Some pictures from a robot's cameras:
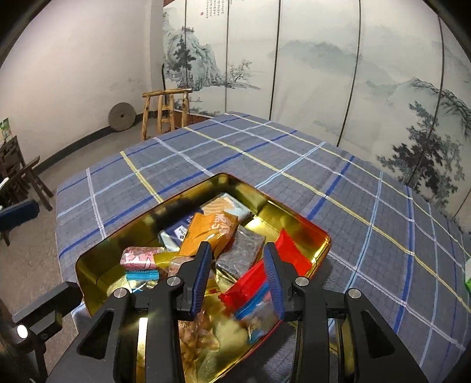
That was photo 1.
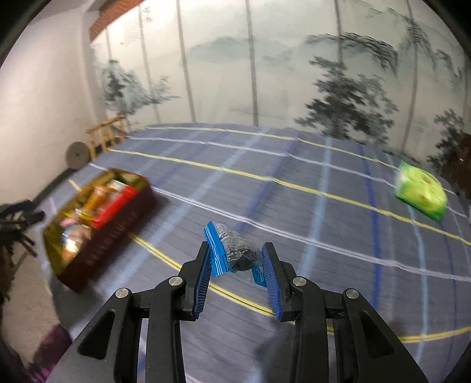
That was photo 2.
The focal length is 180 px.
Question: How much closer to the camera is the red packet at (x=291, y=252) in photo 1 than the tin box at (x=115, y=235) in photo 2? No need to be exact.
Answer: 45 millimeters.

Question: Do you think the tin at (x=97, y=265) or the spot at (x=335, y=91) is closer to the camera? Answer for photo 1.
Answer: The tin at (x=97, y=265).

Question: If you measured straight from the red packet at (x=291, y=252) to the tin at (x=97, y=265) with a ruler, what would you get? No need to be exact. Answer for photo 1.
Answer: 226 millimeters.

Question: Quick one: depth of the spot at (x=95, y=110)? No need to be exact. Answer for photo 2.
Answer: 2126 millimeters.

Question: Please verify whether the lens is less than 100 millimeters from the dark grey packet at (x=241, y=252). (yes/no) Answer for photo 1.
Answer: No.

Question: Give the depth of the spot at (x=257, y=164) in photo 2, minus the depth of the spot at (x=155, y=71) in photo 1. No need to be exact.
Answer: -1827 millimeters.

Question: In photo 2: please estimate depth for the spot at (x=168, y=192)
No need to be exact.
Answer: 333 millimeters.

